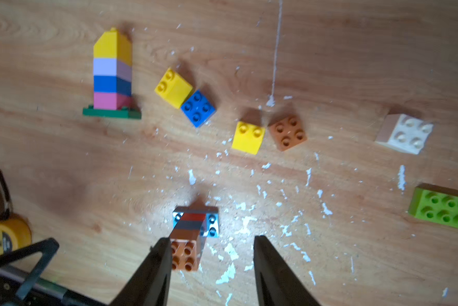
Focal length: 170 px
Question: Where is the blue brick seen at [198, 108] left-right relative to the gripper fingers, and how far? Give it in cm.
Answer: Left 1.9 centimetres.

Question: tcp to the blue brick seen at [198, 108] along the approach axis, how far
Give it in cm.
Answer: Roughly 14.8 centimetres.

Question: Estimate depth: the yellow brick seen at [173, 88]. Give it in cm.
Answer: Roughly 20.9 centimetres.

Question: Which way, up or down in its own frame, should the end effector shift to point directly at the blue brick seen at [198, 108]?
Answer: Up.

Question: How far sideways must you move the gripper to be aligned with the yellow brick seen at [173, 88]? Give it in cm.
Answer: Left 4.8 centimetres.

